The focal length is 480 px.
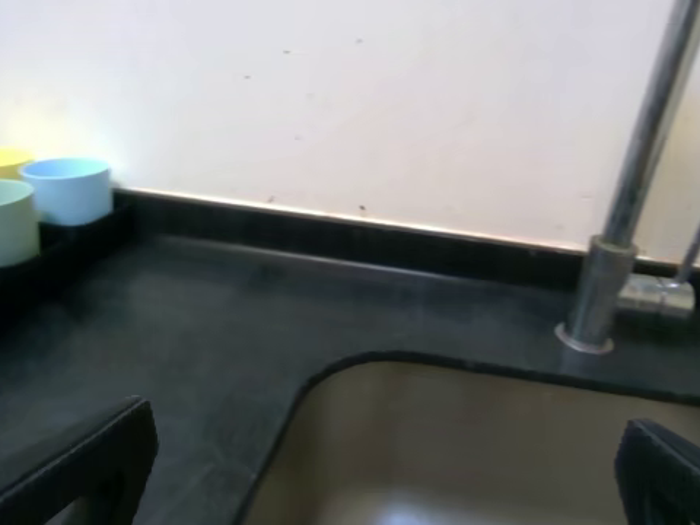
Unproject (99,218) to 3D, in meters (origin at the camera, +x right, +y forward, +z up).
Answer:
(-0.245, 0.489, 0.044)

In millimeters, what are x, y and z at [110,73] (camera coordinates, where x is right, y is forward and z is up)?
(-240, 498, 190)

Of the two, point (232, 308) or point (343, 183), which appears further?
point (343, 183)

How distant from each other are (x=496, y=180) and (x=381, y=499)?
310 millimetres

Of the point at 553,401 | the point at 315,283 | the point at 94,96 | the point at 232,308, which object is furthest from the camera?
the point at 94,96

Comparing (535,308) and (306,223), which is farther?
(306,223)

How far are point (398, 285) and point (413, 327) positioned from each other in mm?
72

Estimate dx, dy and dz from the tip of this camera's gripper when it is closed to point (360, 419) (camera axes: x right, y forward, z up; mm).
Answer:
(2, 287, -91)

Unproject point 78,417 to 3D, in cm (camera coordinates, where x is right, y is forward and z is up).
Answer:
(-17.4, 31.8, -10.0)

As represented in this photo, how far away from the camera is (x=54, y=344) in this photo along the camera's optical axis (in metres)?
0.381

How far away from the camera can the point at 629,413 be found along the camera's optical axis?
0.354m

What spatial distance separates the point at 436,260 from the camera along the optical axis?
487 mm

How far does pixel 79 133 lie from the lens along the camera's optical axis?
533 mm

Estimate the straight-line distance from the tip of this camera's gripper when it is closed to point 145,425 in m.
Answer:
0.049

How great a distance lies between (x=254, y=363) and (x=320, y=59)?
0.282 metres

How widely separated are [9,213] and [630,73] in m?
0.533

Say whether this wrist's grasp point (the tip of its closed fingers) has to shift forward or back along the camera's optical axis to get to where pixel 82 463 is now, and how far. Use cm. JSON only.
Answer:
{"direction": "back", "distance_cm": 1.8}

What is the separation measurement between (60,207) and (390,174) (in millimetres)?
314

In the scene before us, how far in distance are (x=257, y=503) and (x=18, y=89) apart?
505 millimetres

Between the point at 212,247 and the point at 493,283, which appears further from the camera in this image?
the point at 212,247

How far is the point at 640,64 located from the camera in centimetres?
39.2

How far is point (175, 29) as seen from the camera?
466mm

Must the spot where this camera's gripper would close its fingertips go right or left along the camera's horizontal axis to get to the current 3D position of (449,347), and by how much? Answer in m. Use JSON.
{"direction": "right", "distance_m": 0.075}

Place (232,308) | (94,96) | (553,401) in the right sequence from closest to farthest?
(553,401)
(232,308)
(94,96)

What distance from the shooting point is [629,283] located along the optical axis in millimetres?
363

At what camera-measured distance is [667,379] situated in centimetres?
35.8

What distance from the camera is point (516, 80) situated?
41.9 cm
